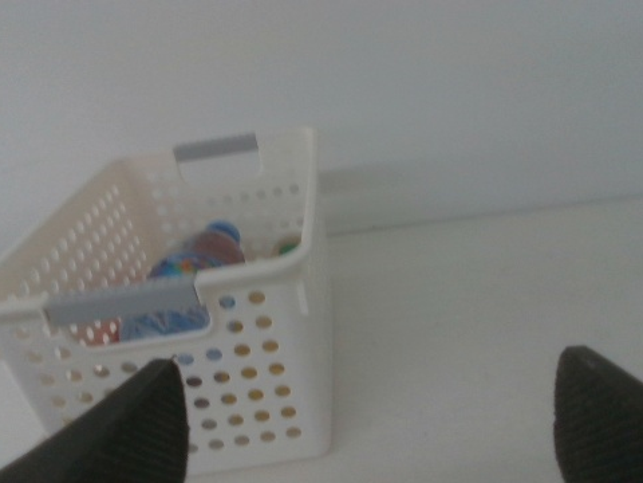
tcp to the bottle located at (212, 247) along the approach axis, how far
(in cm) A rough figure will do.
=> around 32 centimeters
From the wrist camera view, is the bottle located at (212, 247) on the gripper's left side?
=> yes
